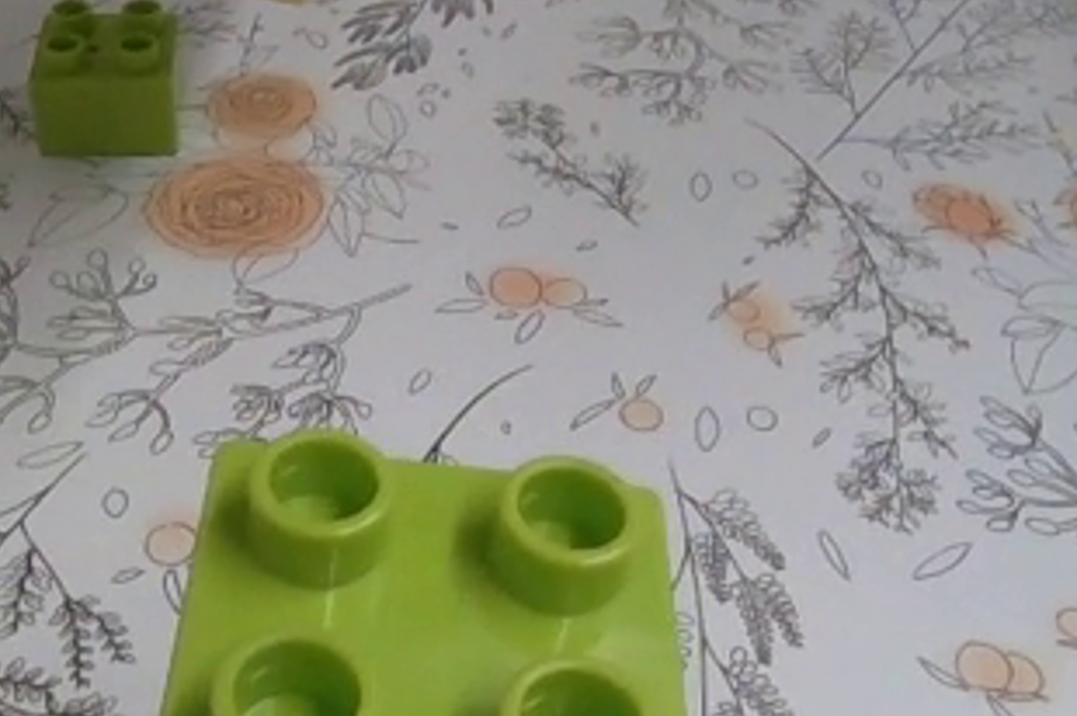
Question: Is the small green brick @ column 99, row 81 wider than 2 cm across? (Y/N)
Answer: Y

Question: Should the small green brick @ column 99, row 81 go left or right if it is to be horizontally centred in this photo?
Answer: Right

